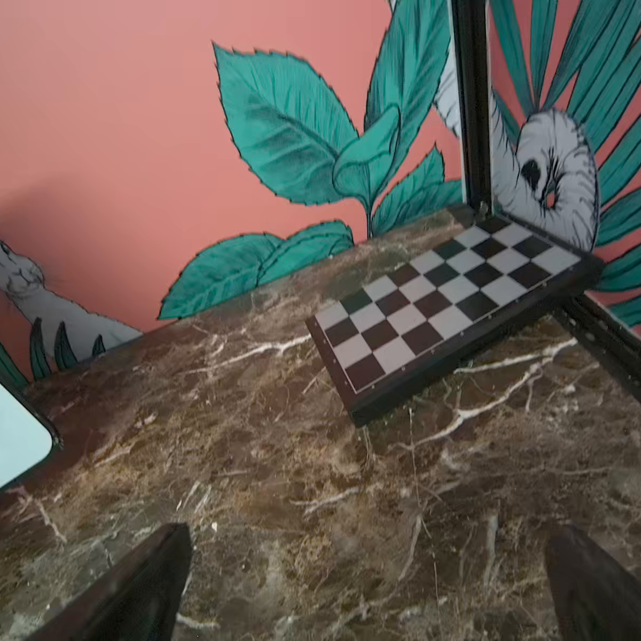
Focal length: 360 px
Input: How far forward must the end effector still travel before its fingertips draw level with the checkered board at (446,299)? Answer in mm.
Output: Roughly 289 mm.
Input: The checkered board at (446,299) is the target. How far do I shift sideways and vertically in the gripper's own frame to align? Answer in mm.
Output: The gripper should go 82 mm right and 55 mm down.
